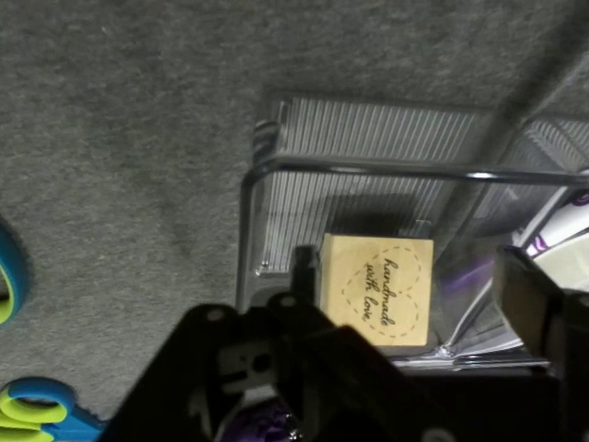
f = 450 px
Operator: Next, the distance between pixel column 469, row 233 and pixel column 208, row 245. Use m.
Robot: 0.135 m
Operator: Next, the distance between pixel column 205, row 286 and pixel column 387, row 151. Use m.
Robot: 0.125 m
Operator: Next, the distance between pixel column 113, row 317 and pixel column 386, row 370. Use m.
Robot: 0.215 m
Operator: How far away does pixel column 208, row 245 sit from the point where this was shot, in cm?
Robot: 22.8 cm
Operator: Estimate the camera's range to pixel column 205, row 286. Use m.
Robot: 0.251 m
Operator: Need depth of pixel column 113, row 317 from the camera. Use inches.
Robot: 10.4 in
